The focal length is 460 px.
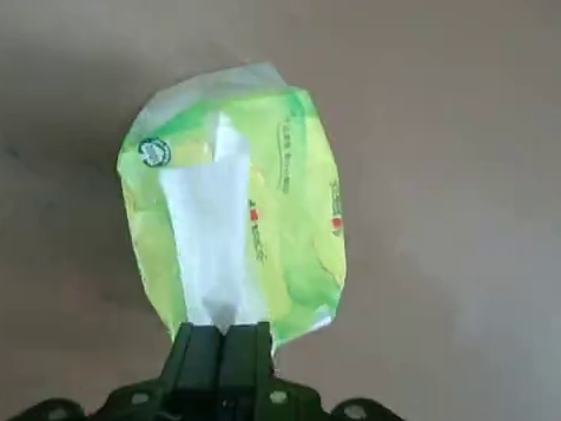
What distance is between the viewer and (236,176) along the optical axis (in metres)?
0.153

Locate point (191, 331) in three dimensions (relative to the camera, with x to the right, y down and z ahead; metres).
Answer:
(-0.027, 0.037, 0.136)

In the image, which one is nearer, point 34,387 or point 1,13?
point 1,13

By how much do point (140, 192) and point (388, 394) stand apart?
261 mm

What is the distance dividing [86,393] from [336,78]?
0.800ft

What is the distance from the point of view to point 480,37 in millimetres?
292

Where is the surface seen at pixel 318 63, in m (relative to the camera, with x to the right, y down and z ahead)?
(0.022, -0.084, 0.261)

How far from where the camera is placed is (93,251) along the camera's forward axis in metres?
0.250

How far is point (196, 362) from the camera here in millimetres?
120

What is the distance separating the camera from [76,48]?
0.710ft

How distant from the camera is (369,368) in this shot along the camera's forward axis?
13.70 inches

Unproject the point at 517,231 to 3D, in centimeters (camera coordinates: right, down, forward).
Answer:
(18.0, 1.6, 35.6)

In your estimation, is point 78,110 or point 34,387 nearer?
point 78,110

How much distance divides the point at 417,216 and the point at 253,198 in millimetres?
146

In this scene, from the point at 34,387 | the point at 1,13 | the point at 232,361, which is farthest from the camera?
the point at 34,387

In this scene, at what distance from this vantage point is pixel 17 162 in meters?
0.223

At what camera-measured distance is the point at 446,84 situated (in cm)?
29.5

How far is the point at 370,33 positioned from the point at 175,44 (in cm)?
11.4

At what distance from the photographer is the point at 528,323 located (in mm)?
394

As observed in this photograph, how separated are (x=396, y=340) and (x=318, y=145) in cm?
18.8

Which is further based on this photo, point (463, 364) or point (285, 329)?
point (463, 364)

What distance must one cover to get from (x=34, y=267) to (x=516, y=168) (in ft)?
1.064

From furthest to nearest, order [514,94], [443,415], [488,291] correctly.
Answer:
[443,415]
[488,291]
[514,94]
